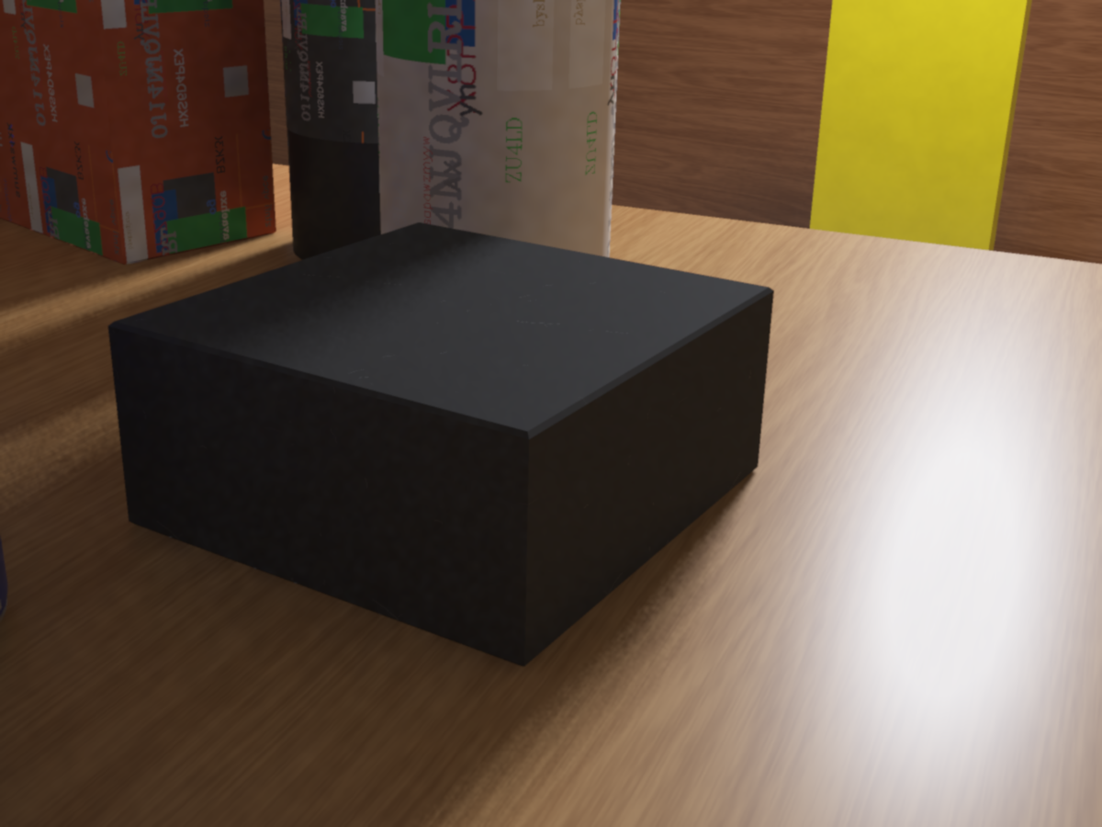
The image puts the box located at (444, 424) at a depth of 20 centimetres.
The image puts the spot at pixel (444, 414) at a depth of 20 centimetres.
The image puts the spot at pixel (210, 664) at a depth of 21 centimetres.
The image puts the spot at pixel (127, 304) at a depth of 38 centimetres.
